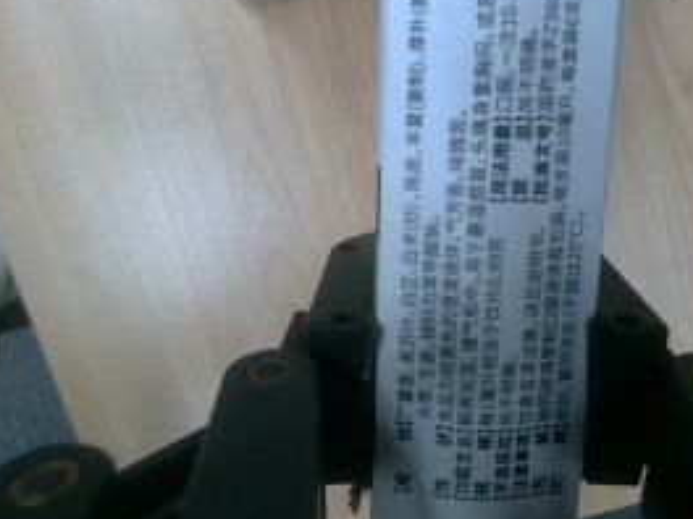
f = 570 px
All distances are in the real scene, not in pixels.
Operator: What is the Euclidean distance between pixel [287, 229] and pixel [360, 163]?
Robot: 4.9 cm
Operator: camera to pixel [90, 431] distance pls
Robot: 31.3 cm
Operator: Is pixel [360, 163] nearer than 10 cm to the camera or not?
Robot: no
